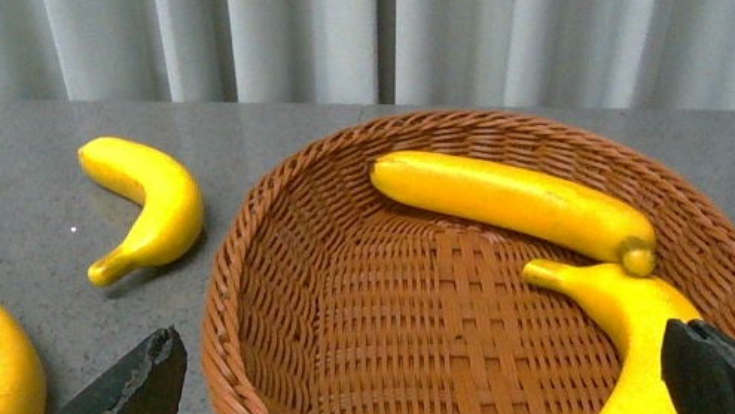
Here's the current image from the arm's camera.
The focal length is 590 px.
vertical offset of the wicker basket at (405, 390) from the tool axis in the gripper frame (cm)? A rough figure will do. Down by 14 cm.
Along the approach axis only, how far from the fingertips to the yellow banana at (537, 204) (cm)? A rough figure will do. 23 cm.
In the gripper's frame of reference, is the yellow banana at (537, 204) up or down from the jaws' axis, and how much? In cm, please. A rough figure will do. Down by 11 cm.
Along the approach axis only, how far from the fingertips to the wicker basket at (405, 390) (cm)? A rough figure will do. 12 cm.
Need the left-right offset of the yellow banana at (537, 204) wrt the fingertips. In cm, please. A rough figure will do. Right by 10 cm.
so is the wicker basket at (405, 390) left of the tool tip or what No.
